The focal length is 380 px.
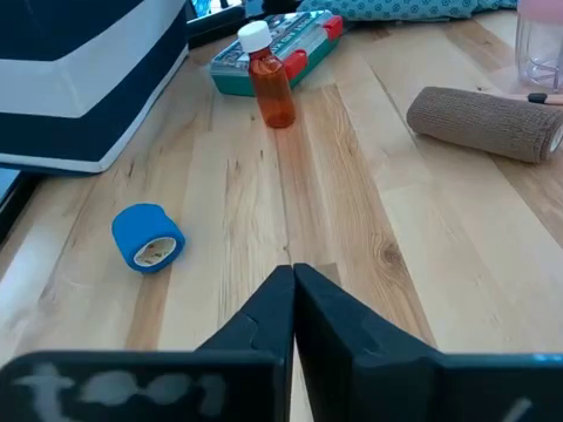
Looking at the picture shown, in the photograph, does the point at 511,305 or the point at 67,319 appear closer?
the point at 511,305

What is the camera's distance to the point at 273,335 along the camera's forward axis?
0.212 feet

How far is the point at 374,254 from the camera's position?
272mm

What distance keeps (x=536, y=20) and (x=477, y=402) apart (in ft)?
1.239

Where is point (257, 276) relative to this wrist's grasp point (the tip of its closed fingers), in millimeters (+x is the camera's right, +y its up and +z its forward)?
(-23, -29, 176)

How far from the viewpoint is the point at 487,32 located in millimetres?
445

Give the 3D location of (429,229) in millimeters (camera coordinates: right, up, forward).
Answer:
(105, -13, 275)

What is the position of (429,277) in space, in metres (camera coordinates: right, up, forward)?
(0.095, -0.043, 0.249)

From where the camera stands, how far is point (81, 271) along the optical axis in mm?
343

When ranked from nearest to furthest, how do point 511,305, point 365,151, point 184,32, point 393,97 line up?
point 511,305, point 365,151, point 393,97, point 184,32

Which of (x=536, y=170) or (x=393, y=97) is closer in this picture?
(x=536, y=170)

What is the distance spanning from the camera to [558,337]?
8.09 inches

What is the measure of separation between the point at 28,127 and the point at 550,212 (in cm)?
47.8

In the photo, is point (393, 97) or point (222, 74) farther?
point (222, 74)

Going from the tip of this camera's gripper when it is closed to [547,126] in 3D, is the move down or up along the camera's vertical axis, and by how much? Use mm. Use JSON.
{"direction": "up", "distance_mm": 79}

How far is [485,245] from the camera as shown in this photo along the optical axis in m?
0.255

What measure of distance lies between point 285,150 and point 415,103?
12.9 centimetres

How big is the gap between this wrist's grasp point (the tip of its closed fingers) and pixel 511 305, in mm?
174

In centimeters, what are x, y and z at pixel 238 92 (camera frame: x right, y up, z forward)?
(-5.7, 15.7, 50.0)

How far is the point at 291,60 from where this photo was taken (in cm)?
44.7

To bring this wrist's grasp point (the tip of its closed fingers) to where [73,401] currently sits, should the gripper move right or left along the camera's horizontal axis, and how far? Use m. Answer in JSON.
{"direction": "left", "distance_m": 0.024}

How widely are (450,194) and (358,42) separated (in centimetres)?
31.5

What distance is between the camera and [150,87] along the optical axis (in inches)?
20.59

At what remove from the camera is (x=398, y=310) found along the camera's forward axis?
0.781ft

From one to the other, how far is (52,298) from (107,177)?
0.560 feet

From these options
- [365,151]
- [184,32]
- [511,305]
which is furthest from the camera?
[184,32]

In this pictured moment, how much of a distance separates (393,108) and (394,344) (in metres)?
0.363
